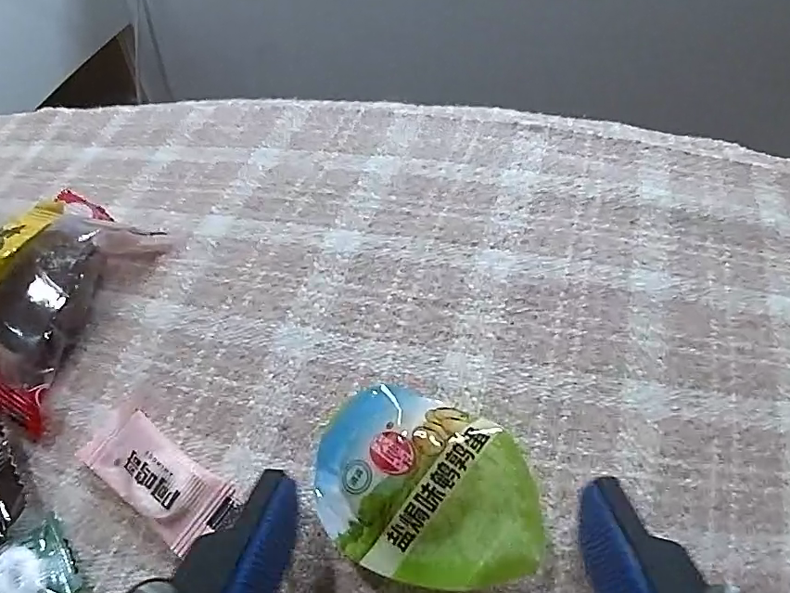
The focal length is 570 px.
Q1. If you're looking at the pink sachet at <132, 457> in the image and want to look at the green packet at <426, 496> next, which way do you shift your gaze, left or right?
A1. right

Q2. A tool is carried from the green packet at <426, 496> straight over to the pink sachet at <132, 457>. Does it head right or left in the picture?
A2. left

